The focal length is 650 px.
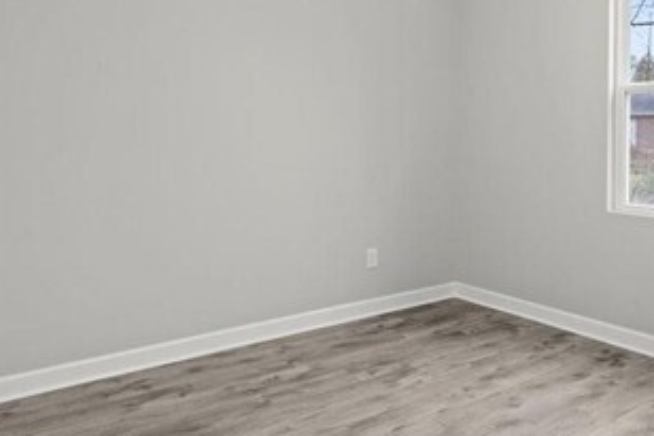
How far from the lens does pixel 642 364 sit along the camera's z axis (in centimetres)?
331

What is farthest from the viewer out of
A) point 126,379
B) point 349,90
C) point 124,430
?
point 349,90

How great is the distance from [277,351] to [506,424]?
4.81 ft

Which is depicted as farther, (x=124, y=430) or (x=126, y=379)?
(x=126, y=379)

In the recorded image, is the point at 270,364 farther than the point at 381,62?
No

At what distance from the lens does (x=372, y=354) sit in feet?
12.3

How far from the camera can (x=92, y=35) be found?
11.1 feet

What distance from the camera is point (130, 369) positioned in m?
3.69

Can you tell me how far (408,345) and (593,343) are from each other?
3.50 feet

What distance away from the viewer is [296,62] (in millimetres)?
4008

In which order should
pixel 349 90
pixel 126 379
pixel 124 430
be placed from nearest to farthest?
pixel 124 430 < pixel 126 379 < pixel 349 90

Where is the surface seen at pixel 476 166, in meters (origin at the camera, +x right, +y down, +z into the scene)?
(1.08, -0.37, 4.59)

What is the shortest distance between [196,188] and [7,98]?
98 cm

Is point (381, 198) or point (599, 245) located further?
point (381, 198)

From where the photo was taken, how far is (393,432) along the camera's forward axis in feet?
9.23

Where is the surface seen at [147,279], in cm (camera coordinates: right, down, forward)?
(-90, 29, 371)

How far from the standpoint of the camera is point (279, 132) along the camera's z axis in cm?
401

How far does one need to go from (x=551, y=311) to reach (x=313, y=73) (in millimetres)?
2130

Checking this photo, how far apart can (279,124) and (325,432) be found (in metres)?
1.85

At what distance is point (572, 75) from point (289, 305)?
2232mm

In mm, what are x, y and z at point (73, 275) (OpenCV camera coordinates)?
(-1192, 249, 3515)

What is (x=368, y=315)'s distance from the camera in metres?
4.44

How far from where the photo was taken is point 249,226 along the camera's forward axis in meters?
3.96
